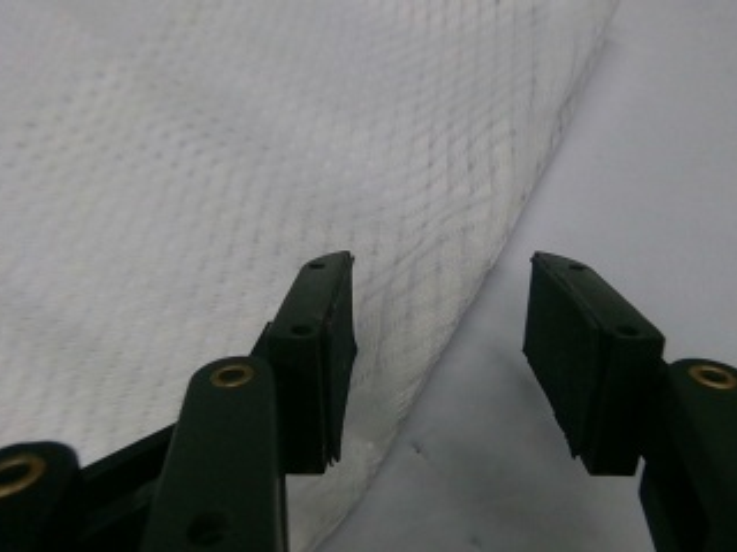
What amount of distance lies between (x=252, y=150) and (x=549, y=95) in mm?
95

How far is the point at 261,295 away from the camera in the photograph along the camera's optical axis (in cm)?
11.7

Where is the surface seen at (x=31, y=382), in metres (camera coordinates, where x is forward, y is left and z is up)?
(0.118, 0.077, -0.024)

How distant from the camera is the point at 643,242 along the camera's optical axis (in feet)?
0.42

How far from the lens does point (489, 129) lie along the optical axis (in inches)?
5.94

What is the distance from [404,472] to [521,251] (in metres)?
0.06

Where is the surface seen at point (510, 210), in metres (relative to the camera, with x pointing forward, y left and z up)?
(0.135, -0.039, 0.018)

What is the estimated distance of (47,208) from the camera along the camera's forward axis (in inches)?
5.63

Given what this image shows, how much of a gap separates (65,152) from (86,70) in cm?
3.8

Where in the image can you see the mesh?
(196, 148)

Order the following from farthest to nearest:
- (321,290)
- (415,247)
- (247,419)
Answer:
(415,247)
(321,290)
(247,419)

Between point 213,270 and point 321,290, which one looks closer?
point 321,290

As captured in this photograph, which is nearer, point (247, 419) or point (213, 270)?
point (247, 419)

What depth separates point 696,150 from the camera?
14.6 centimetres

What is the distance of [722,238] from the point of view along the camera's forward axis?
12.9 centimetres

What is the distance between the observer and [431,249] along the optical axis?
0.13 m

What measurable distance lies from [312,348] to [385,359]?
0.05m

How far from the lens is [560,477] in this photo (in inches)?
3.98
